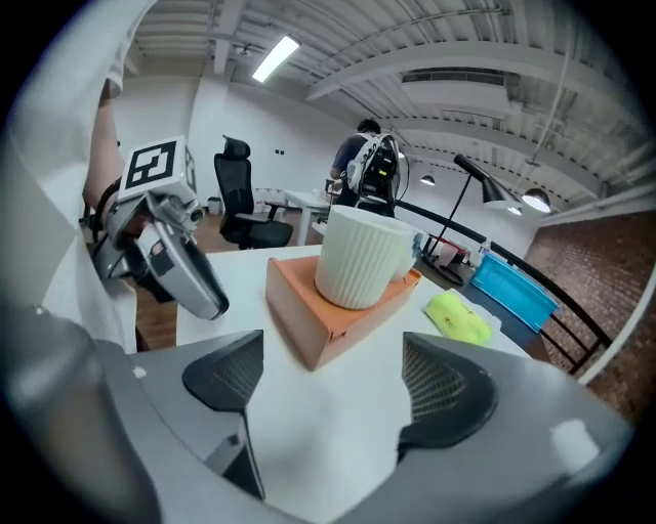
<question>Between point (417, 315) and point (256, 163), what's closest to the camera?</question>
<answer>point (417, 315)</answer>
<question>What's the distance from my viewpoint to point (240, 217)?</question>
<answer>896 mm</answer>
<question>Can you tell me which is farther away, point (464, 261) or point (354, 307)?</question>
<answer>point (464, 261)</answer>
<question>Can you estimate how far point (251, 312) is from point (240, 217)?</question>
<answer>895 mm</answer>
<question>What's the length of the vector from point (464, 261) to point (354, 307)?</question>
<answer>1150 mm</answer>
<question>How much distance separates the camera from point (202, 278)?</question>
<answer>124 mm</answer>
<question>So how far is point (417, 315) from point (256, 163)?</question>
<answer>3699 mm</answer>
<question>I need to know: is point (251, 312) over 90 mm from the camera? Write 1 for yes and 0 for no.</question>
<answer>1</answer>
